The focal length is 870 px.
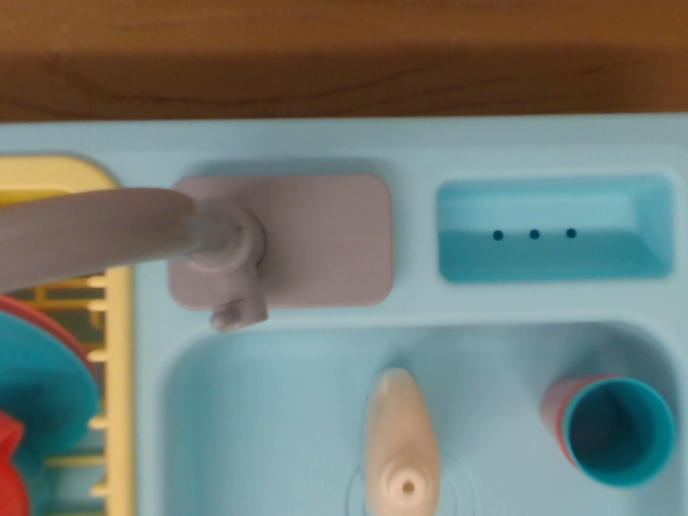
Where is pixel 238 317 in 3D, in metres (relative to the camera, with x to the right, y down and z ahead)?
(-0.034, 0.019, 0.284)

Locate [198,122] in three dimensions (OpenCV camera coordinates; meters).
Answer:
(-0.056, -0.052, 0.341)

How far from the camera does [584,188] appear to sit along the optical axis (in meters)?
0.362

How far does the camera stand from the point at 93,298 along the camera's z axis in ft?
1.236

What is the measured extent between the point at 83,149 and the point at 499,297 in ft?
0.554

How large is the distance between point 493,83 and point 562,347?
0.138 meters

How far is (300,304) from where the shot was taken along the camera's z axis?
1.059ft

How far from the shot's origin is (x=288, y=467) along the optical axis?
1.296 ft

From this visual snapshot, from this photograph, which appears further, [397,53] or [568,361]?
[397,53]

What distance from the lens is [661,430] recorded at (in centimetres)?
33.3

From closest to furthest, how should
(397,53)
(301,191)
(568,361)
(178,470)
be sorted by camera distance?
(301,191), (178,470), (568,361), (397,53)

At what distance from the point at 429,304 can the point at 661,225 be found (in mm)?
102

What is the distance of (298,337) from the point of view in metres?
0.396

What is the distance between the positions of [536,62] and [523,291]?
0.504 ft

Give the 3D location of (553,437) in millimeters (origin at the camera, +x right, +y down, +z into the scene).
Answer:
(95, 82, 393)

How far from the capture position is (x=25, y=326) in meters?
0.333

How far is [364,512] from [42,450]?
5.68 inches

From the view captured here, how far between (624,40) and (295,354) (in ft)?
0.748

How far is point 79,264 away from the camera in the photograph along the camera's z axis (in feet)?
0.583

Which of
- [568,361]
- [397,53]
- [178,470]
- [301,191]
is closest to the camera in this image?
[301,191]

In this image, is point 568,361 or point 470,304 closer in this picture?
point 470,304

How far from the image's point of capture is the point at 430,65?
0.441 metres

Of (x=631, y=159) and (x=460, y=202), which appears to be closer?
(x=631, y=159)
